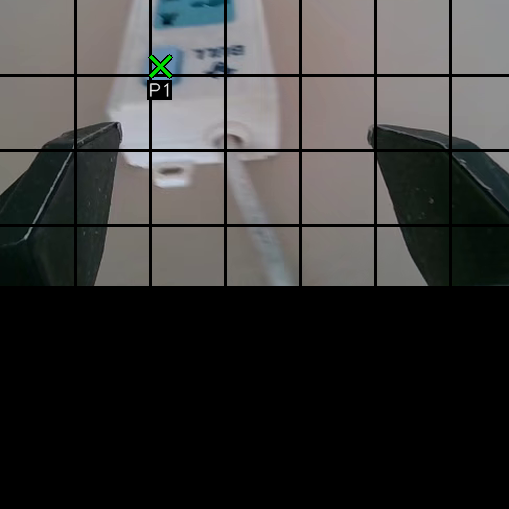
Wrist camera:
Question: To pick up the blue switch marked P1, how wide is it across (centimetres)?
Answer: 1.5 cm

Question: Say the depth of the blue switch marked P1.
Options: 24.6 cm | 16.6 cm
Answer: 16.6 cm

